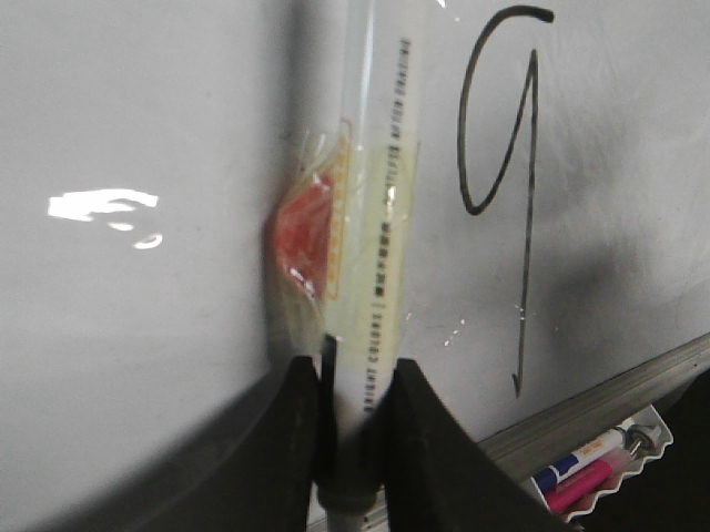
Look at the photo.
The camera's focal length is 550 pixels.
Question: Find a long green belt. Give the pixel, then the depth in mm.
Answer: long green belt not visible

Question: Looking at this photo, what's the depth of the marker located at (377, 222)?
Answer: around 103 millimeters

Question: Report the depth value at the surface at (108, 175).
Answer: around 102 millimeters

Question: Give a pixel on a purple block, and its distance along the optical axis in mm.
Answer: not in view

